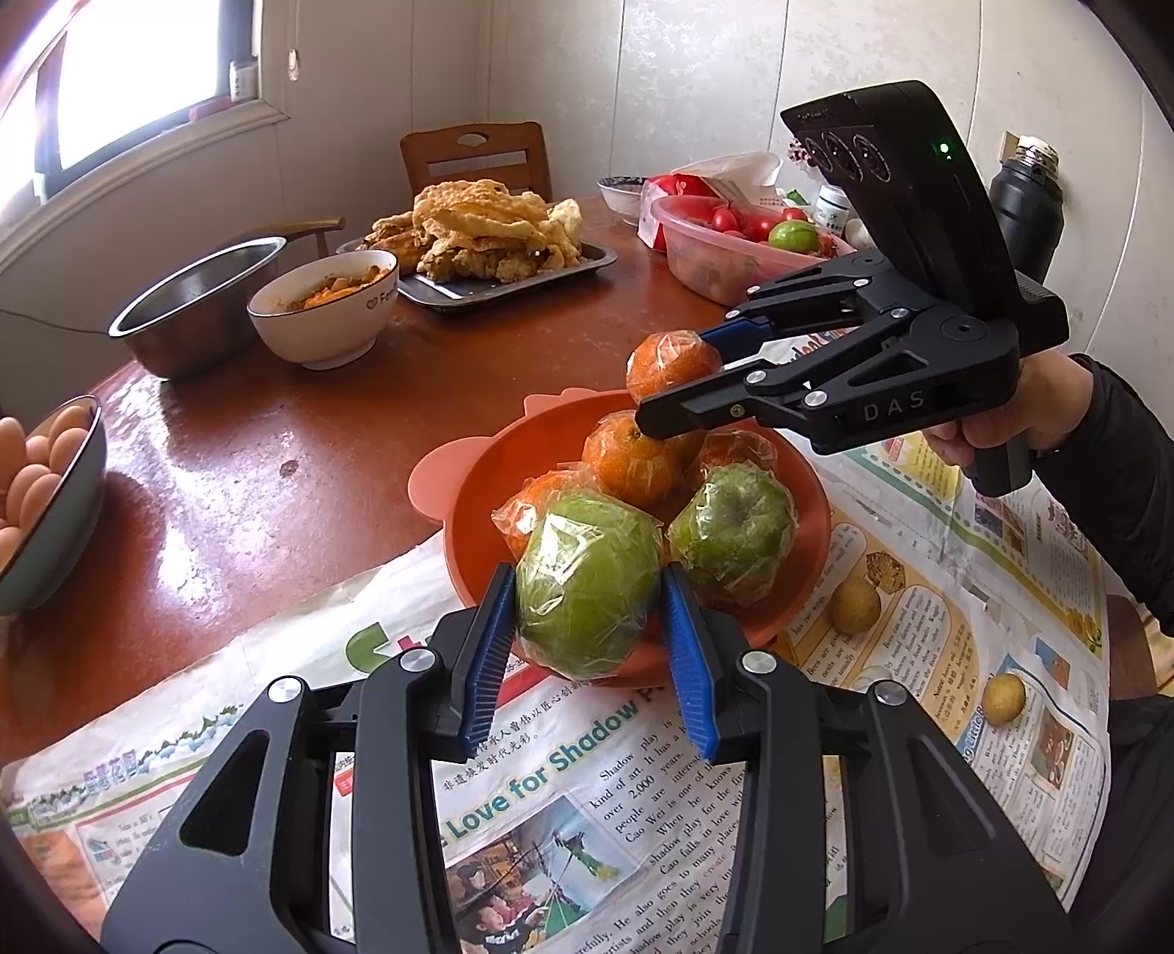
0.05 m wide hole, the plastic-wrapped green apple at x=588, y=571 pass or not Yes.
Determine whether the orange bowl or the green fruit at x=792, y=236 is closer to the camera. The orange bowl is closer to the camera.
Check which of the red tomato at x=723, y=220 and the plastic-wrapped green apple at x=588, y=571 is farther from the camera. That's the red tomato.
